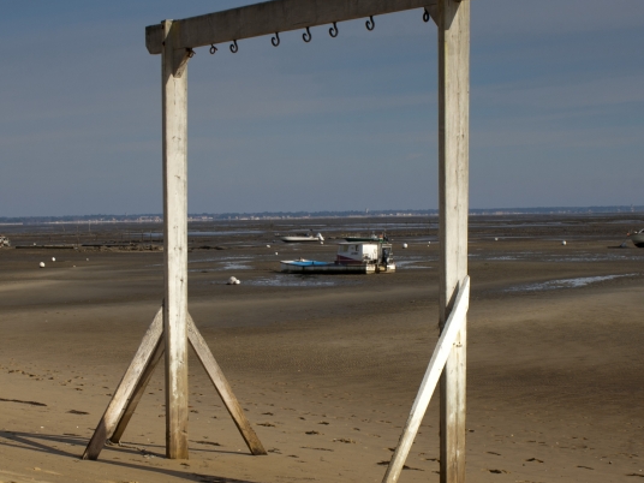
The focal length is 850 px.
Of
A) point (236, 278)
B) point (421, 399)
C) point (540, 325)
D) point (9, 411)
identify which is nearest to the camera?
point (421, 399)

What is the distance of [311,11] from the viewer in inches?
258

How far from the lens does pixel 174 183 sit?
7.47 meters

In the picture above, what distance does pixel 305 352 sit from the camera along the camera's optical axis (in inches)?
613

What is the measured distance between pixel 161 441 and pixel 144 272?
30.3 metres

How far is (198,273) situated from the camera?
3709 cm

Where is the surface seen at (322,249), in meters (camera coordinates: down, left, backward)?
(0.58, -0.04, -62.22)

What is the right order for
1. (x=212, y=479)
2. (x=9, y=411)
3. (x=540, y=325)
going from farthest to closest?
1. (x=540, y=325)
2. (x=9, y=411)
3. (x=212, y=479)

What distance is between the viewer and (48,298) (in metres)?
26.8

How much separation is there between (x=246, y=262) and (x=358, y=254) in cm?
984

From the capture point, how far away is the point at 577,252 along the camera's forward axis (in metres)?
48.8

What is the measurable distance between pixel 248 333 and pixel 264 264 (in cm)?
2508

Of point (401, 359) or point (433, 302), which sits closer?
point (401, 359)

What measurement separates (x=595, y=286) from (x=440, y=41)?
22.9m

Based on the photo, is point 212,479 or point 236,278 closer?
point 212,479

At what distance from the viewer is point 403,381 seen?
12.7 meters

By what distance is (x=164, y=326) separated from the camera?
24.4 ft

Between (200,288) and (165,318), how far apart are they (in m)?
22.4

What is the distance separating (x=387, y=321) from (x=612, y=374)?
728 cm

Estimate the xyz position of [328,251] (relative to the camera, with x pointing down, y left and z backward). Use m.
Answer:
(0.71, -0.45, -58.61)

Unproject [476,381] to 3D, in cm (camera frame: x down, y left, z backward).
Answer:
(206, -227, -1254)

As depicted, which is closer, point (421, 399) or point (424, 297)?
point (421, 399)

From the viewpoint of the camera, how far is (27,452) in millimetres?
7301
